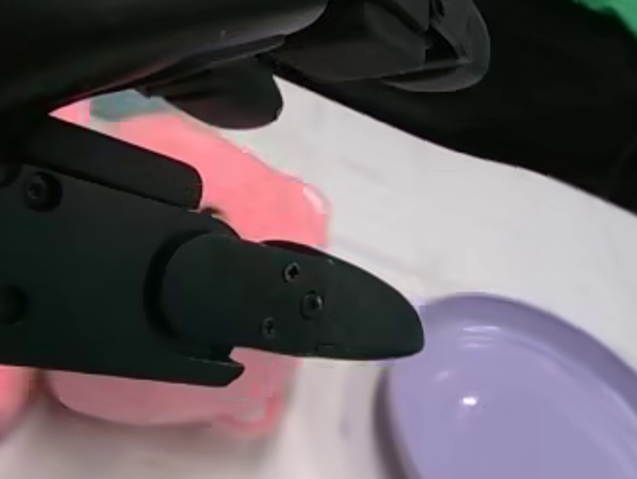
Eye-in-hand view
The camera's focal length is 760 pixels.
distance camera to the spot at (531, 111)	94.4 cm
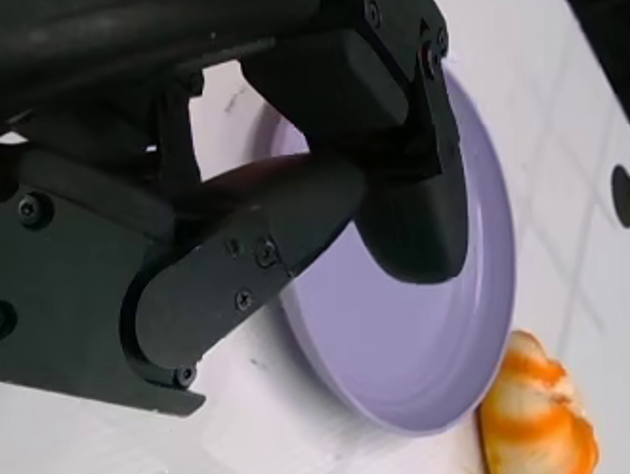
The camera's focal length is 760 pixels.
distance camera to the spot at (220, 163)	32.3 cm
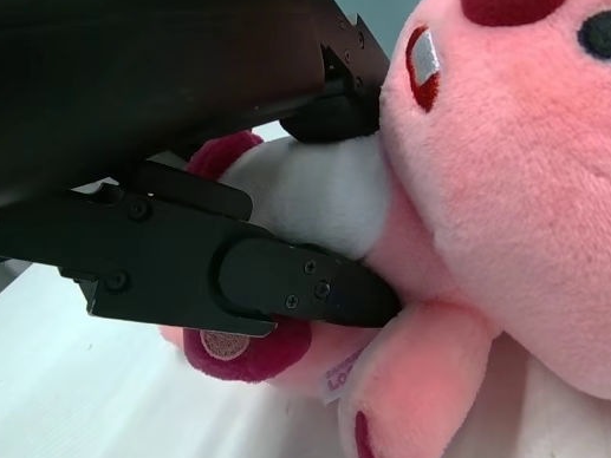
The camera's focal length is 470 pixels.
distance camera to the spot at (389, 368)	10.3 cm
